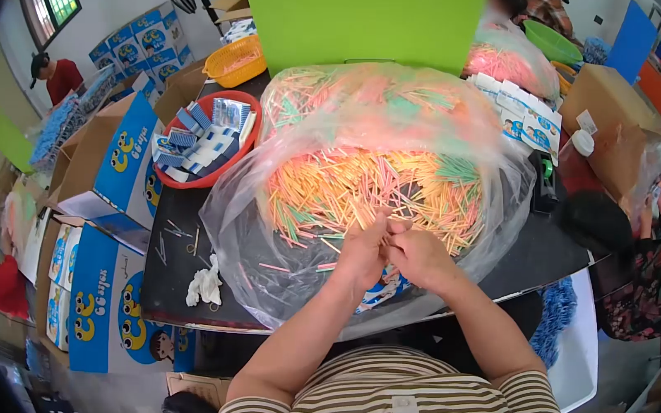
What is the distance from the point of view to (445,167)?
503 millimetres

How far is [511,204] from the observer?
42.3 cm

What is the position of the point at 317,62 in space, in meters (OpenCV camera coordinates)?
(-0.044, -0.412, 0.653)

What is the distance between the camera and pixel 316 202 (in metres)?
0.51

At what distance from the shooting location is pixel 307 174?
1.711ft

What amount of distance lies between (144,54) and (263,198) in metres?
2.00

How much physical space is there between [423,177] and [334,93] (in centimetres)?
26.0

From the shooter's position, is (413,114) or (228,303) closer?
(228,303)

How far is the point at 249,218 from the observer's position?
506mm

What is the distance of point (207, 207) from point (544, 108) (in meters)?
0.95

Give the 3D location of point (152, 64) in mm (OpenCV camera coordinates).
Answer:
(-1481, -1104, 1470)

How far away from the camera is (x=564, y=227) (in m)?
0.43

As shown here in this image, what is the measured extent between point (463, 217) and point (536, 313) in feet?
0.95

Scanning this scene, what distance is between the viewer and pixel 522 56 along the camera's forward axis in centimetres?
55.4

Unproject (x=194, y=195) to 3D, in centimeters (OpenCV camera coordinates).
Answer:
(-32.8, -2.3, 55.6)

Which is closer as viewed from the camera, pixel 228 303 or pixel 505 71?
pixel 228 303

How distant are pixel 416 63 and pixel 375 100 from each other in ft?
0.98

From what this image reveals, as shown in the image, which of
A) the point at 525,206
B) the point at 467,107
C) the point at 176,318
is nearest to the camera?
the point at 525,206

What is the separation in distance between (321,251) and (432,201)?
0.24 metres

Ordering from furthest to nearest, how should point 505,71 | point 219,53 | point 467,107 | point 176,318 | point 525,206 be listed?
1. point 219,53
2. point 505,71
3. point 467,107
4. point 176,318
5. point 525,206

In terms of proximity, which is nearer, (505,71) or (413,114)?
(413,114)

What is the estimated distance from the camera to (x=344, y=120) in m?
0.48

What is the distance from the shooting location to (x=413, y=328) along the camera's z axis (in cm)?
69.5
